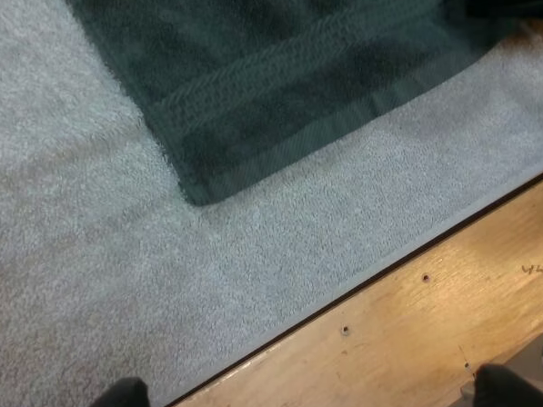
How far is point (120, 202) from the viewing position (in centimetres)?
31.5

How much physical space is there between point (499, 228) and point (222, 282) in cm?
20.6

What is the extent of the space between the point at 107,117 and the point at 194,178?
58 millimetres

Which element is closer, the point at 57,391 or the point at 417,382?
the point at 57,391

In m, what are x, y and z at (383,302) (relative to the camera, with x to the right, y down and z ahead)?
(0.074, 0.066, 0.366)

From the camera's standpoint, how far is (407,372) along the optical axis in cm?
37.4

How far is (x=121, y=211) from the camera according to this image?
315mm

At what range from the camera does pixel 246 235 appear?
337mm

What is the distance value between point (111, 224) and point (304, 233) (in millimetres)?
116

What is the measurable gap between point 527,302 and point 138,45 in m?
0.319

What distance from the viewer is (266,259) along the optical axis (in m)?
0.341

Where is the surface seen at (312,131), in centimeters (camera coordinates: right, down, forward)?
(2.6, -4.6, 35.2)

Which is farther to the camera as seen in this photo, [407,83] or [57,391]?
[407,83]

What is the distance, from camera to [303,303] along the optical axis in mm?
351

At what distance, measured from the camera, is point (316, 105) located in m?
0.354

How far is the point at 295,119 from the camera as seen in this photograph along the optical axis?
0.348 metres

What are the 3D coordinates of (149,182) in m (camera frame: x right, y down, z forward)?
(-0.070, -0.012, 0.320)

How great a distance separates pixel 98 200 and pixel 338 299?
0.161m

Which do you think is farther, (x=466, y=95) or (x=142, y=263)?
(x=466, y=95)

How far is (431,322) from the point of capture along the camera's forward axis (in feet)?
1.247

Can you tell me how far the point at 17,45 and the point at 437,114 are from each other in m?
0.261
